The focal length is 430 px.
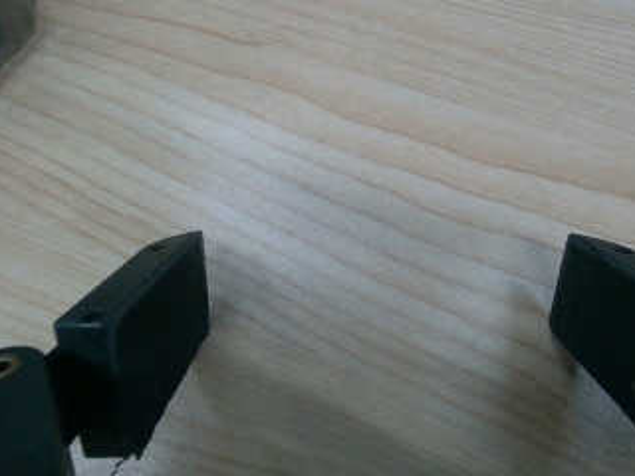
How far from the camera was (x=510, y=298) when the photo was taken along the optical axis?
0.101 meters

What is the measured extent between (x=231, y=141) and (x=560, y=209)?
0.093 meters

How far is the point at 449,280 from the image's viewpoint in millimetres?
104

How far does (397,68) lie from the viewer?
13.9cm

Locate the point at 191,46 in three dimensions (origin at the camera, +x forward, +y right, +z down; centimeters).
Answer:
(14.8, -4.3, -6.5)

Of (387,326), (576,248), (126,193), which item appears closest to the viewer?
(576,248)

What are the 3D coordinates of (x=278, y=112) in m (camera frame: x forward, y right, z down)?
(0.132, -0.012, -0.038)

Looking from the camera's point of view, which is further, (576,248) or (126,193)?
(126,193)

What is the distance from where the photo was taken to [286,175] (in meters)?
0.121

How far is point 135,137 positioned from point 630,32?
16.6 centimetres

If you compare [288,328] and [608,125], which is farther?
[608,125]

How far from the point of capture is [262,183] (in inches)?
4.72

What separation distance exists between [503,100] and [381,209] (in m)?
0.056

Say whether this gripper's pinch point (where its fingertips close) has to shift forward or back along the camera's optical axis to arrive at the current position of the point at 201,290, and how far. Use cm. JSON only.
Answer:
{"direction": "back", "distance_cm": 2.5}

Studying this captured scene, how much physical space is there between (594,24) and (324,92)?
9.9 cm

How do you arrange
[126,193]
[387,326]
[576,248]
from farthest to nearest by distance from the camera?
[126,193] > [387,326] > [576,248]

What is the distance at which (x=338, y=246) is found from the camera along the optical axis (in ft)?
0.360

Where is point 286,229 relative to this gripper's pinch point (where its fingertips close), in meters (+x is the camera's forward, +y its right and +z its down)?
(0.001, -0.022, -0.009)

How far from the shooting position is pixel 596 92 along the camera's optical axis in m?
0.130

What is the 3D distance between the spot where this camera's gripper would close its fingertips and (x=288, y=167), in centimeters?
3.6

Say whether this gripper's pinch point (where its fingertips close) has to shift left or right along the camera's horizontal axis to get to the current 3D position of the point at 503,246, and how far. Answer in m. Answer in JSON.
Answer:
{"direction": "right", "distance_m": 0.033}

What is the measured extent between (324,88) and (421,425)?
0.329ft

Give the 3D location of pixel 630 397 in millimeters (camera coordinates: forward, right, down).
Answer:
(68, 51, 26)

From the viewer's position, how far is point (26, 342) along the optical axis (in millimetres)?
102

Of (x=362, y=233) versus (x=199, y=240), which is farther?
(x=362, y=233)

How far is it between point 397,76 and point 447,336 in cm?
8.4

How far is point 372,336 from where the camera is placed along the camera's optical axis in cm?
9.9
